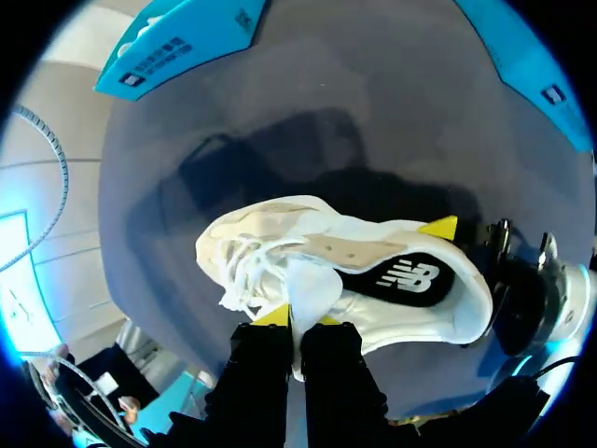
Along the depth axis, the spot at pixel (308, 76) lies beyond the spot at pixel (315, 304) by 8.7 centimeters.
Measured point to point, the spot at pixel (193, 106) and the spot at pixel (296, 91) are 17.3 centimeters apart.
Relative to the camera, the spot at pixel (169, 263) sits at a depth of 29.6 centimeters.
